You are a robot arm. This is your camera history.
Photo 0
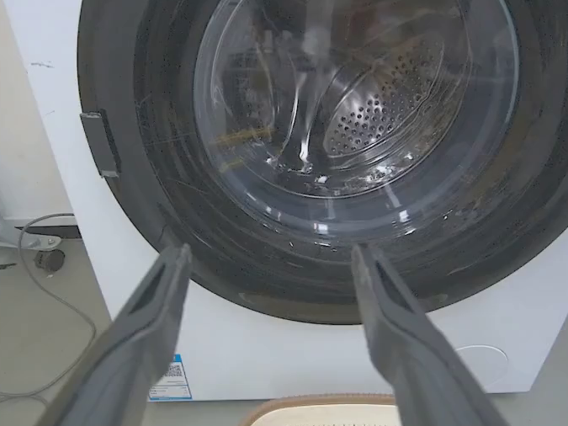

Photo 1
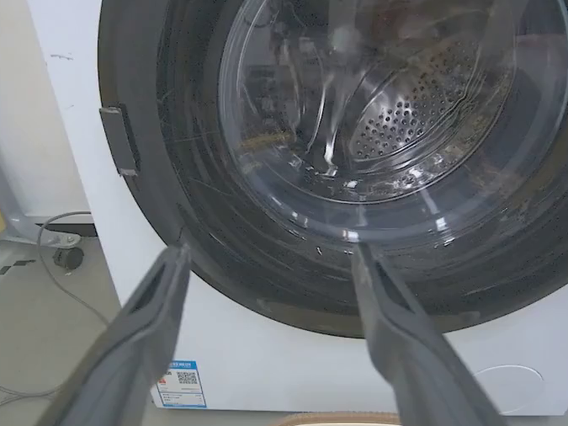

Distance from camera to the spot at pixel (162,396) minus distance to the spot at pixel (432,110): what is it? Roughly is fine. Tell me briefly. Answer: 18 cm more distance.
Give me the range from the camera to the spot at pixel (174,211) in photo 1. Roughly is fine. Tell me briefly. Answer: Estimated at 40 cm.
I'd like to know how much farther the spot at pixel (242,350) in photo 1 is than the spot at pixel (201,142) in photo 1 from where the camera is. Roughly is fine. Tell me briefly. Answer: The spot at pixel (242,350) in photo 1 is farther by 15 cm.
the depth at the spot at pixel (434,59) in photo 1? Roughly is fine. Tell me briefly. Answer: It's about 39 cm away.
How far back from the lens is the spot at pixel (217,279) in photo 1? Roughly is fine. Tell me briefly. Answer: Roughly 43 cm.
